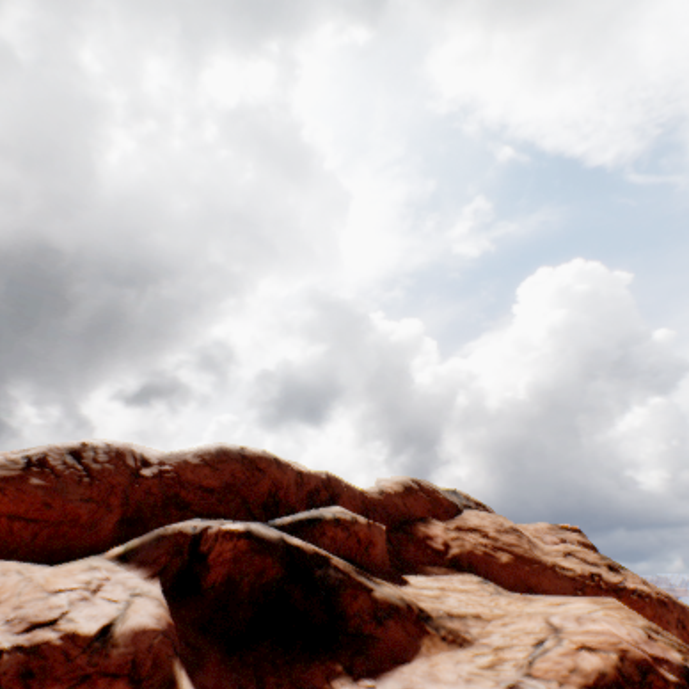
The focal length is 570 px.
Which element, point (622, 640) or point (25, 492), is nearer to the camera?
point (622, 640)

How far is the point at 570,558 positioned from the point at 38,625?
101 ft

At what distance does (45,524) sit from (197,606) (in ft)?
27.2

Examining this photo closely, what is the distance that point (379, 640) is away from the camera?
1887cm

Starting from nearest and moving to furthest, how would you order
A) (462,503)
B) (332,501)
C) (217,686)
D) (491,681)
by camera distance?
(217,686) → (491,681) → (332,501) → (462,503)

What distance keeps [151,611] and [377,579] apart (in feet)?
29.6

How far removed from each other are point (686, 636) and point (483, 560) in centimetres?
1501

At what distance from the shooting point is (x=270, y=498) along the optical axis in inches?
1050

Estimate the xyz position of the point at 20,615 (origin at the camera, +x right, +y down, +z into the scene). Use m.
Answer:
(-8.79, 7.43, 14.95)

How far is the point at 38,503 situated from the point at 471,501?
89.5ft

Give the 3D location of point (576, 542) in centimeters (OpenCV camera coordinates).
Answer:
(1821, 1598, 4564)

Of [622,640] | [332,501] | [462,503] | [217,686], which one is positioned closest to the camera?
[217,686]

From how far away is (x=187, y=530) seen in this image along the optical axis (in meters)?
20.3

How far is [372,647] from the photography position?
18.5m

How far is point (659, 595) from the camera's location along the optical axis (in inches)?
1331

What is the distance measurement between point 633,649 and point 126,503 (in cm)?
1957

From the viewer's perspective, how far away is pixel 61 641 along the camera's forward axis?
1420 cm

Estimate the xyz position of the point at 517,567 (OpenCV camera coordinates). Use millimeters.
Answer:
(9309, 12301, 31136)

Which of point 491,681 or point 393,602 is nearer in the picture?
point 491,681

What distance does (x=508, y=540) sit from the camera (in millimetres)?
33194

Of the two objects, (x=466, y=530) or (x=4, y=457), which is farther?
(x=466, y=530)

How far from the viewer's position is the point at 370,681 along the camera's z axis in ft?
55.4

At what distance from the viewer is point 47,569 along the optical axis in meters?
18.0
